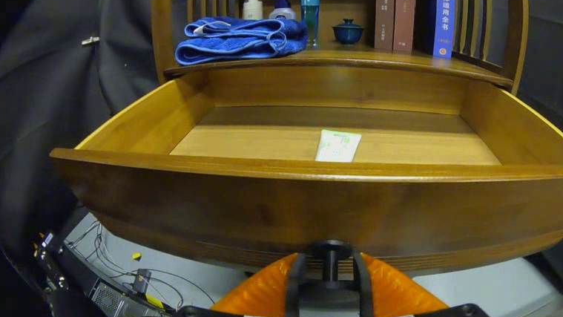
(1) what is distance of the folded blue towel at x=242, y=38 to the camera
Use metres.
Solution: I'd estimate 0.31 metres.
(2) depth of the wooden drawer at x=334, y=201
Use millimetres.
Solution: 120 millimetres, roughly.
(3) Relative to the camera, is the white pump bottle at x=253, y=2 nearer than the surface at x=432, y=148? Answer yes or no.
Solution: no
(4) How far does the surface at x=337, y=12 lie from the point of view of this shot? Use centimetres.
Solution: It's about 53 centimetres away.
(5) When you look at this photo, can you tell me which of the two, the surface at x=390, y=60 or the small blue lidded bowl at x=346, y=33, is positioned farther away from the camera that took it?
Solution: The small blue lidded bowl at x=346, y=33, by depth.
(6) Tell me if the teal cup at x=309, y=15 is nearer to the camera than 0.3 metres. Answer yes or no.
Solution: no
